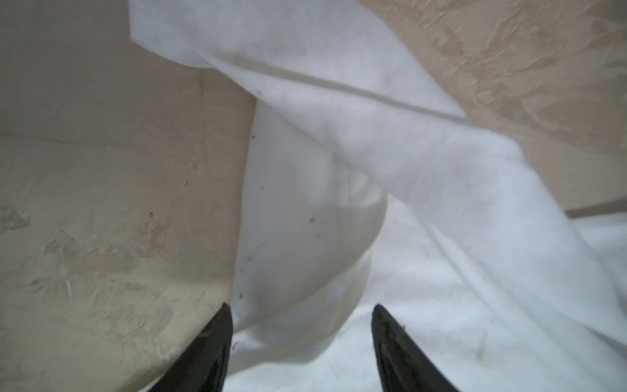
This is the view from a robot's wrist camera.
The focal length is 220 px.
1. Which way is the white cloth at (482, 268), left or right of the gripper jaws?
That's right.
2. What is the vertical displacement of the white cloth from the gripper axis in the gripper's own frame?
The white cloth is 0.9 cm up.
3. What's the approach distance from the fingertips to the white cloth?
Around 1.6 cm to go.
